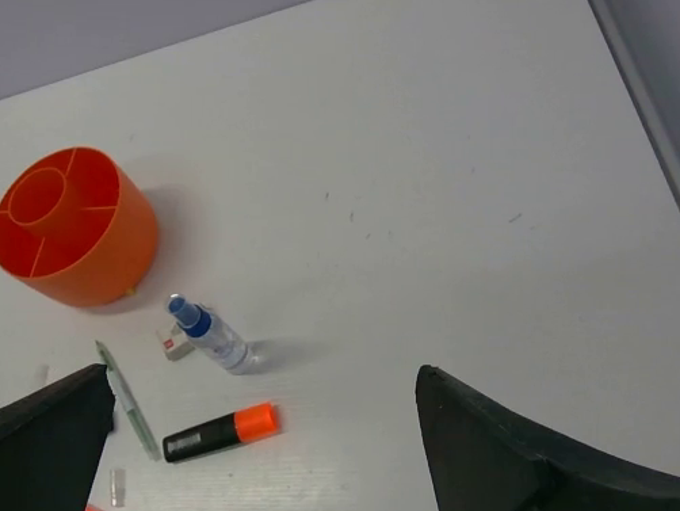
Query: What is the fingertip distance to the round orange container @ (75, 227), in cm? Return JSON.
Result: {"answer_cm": 41.2}
